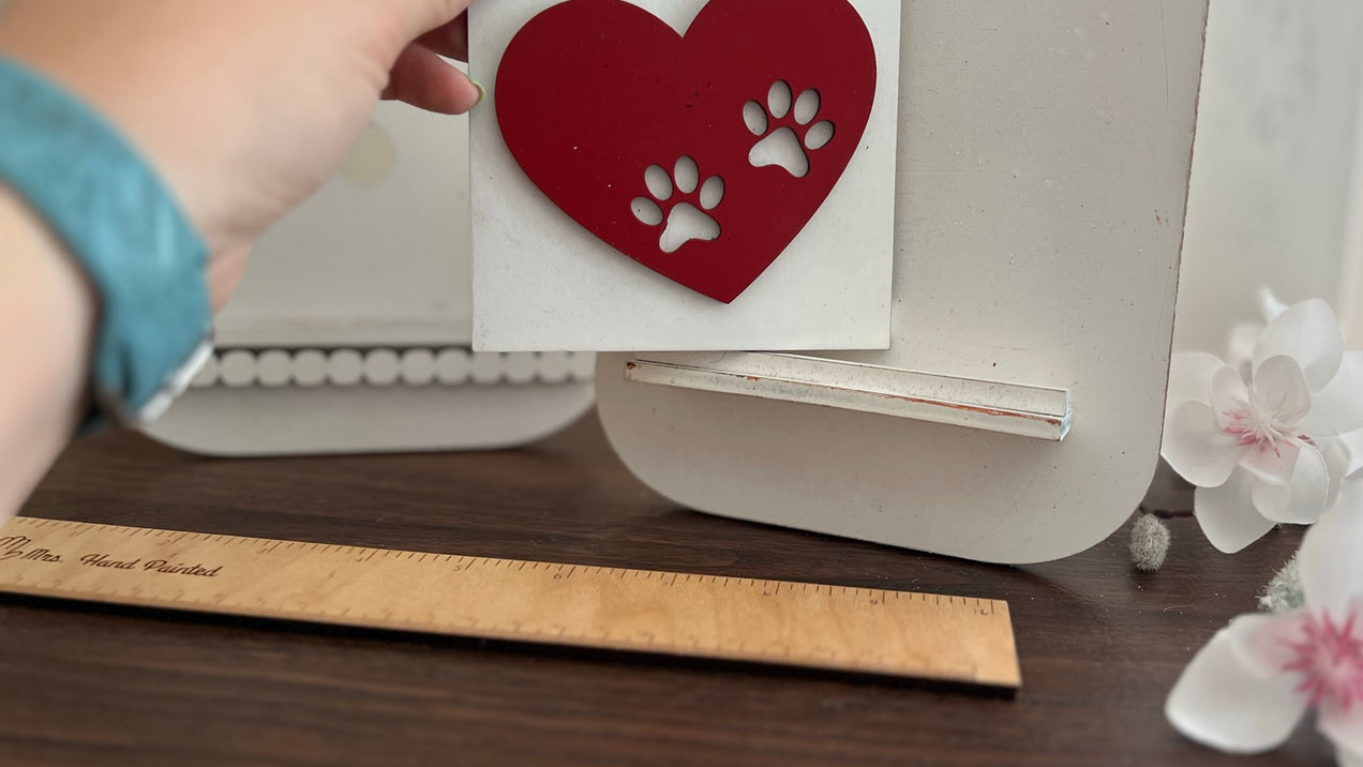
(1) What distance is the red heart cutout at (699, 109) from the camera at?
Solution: 35.5cm
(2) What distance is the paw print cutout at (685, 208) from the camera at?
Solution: 35.8cm
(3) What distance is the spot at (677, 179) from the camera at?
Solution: 35.9cm
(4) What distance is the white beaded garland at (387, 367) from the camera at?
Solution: 44.9cm
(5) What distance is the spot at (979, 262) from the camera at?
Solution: 35.7cm
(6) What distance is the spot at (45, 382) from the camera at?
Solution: 26.3cm
